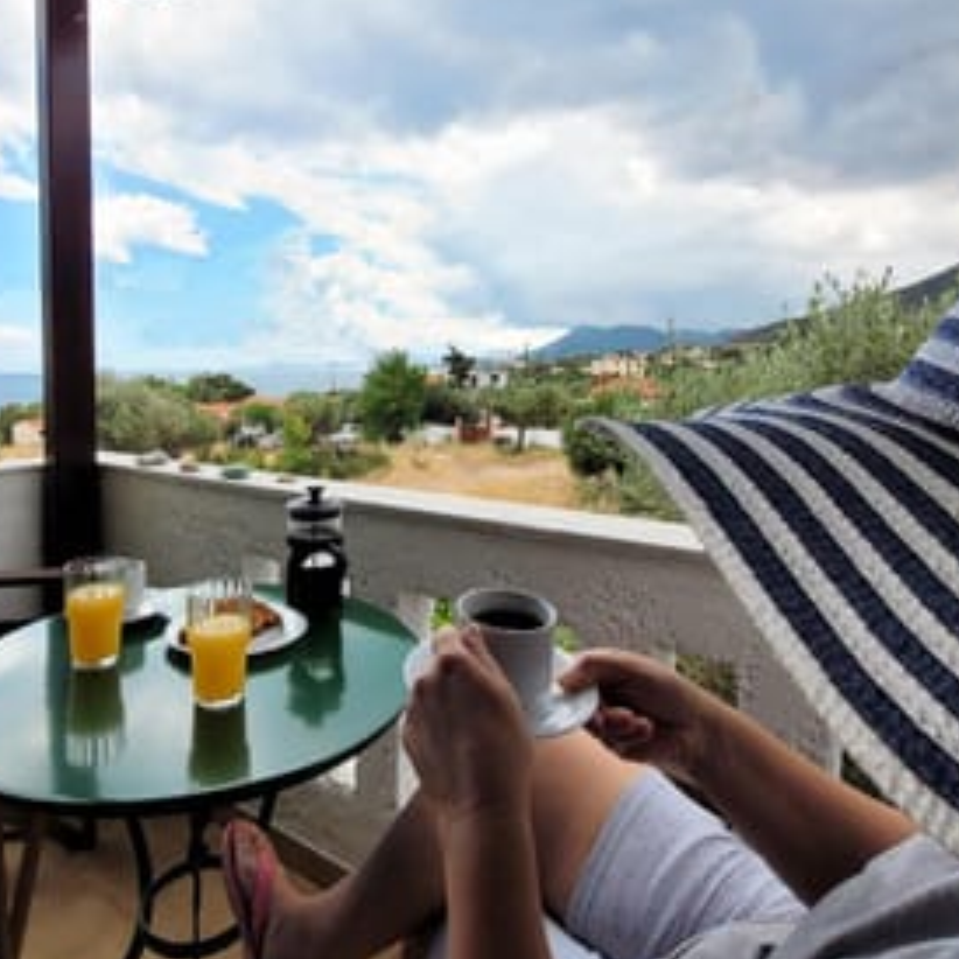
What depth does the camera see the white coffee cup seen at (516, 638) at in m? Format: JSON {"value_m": 0.564}
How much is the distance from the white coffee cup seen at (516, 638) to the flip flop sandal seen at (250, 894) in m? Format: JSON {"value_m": 0.506}
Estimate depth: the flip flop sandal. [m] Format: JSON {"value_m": 0.840}
